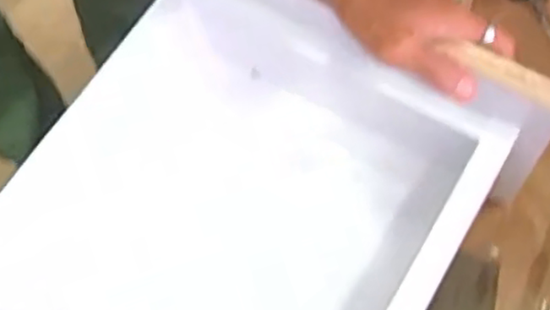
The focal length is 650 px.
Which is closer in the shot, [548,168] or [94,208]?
[94,208]

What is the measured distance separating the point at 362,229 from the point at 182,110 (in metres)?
0.187

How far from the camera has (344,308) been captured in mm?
522

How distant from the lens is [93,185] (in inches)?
21.18

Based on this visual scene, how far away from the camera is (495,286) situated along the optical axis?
55.6 cm

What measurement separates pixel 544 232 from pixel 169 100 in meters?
0.359

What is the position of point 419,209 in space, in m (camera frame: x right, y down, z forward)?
(0.121, 0.046, 0.531)

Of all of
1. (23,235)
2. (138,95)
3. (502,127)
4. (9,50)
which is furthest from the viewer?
(9,50)

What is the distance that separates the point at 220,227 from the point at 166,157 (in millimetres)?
75

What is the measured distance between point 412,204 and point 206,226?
0.175m

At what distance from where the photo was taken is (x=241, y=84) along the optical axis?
0.593m

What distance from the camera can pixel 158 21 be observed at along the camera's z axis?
22.48 inches

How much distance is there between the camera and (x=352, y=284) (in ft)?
1.736

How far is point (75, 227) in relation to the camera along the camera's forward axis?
52.5 centimetres

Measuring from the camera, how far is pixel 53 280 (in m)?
0.505

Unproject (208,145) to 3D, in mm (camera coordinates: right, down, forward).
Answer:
(-57, -8, 576)

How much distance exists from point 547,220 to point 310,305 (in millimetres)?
238

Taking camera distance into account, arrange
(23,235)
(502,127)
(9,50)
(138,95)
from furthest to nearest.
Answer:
(9,50) → (138,95) → (23,235) → (502,127)

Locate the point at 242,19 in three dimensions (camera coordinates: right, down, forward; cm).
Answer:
(-2.8, -12.2, 59.5)

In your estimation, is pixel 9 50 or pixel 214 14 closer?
pixel 214 14

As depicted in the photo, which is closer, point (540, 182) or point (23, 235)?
point (23, 235)

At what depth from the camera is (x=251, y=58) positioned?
0.596m

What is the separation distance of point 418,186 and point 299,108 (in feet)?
0.426
